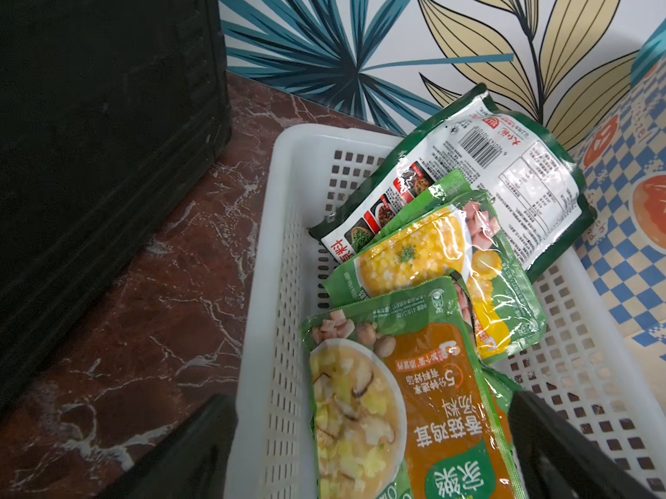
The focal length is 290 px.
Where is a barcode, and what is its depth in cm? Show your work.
Pixel: (482, 149)
Edge pixels: (467, 133), (493, 159)
Span in the image = √((493 - 467)² + (159 - 133)²) = 37 px
True span ≈ 3.3 cm
Depth = focal length × true span / span in the image = 290 × 3.3 / 37 = 25.9 cm
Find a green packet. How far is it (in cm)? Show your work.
Pixel: (408, 431)
Edge pixels: (314, 435), (487, 384)
Span in the image = √((487 - 314)² + (435 - 384)²) = 180 px
True span ≈ 12.5 cm
Depth = focal length × true span / span in the image = 290 × 12.5 / 180 = 20.1 cm
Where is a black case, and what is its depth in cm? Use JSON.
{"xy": [95, 127], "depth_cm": 17.0}
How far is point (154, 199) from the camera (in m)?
0.240
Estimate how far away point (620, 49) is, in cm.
38.6
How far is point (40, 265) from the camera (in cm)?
16.4
